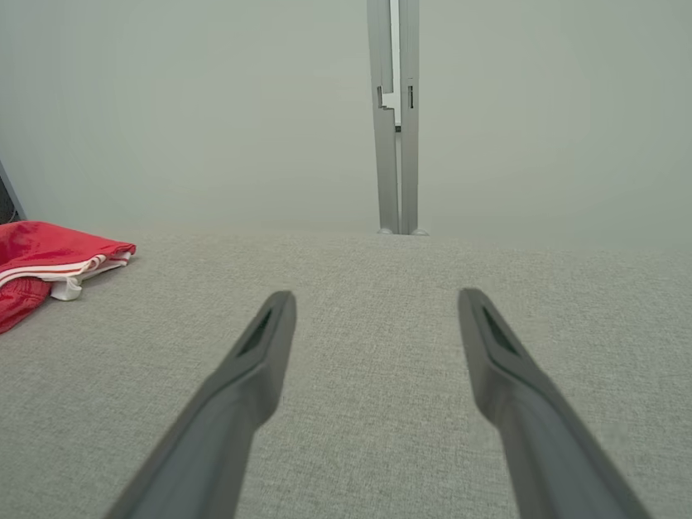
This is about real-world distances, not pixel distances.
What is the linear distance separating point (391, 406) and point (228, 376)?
7.47 inches

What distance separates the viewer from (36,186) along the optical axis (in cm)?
107.5

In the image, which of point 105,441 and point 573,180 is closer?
point 105,441

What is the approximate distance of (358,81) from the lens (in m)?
0.721

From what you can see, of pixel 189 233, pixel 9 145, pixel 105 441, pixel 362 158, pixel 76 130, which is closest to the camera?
pixel 105 441

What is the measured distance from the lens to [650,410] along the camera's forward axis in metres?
0.229

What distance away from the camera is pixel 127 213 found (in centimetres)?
102.3

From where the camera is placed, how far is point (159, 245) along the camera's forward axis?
1.687 ft

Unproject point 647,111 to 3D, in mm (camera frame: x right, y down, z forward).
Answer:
(468, -231, 610)

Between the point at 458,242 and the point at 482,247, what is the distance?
31 millimetres

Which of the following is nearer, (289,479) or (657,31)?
(289,479)

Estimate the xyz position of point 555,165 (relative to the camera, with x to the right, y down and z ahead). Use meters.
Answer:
(0.360, -0.160, 0.686)

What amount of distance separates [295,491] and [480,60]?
0.667 metres

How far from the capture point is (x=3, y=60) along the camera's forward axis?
920 mm

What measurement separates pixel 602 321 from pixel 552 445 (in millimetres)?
290

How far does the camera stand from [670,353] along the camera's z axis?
0.882 feet

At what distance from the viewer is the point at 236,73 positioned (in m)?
0.779

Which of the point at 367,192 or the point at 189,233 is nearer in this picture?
the point at 189,233

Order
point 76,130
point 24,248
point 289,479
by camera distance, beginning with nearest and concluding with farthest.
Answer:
point 289,479, point 24,248, point 76,130

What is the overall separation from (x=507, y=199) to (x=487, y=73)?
8.66 inches

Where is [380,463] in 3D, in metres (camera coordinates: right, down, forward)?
(0.019, 0.112, 0.219)

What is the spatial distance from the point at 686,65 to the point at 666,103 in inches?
2.14

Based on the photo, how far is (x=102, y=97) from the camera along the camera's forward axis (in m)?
0.890
